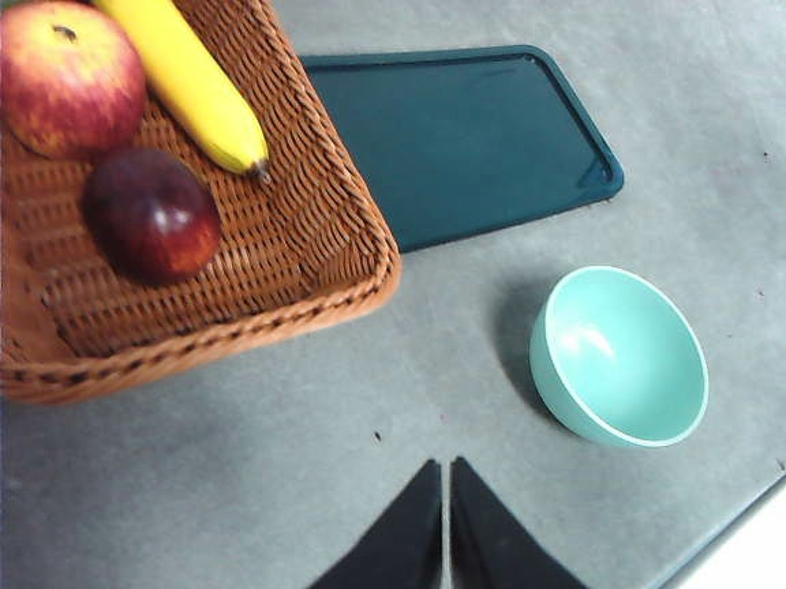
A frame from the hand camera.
Prompt: Quick one: fingertip distance to the dark tray at (471, 142)? Tell me briefly.
Response: Close to 40.3 cm.

Prompt: Quick one: fingertip distance to the teal bowl at (617, 357)? Tell me briefly.
Response: Close to 34.6 cm.

Prompt: Quick one: fingertip distance to the wicker basket at (307, 259)? Tell me briefly.
Response: Close to 26.5 cm.

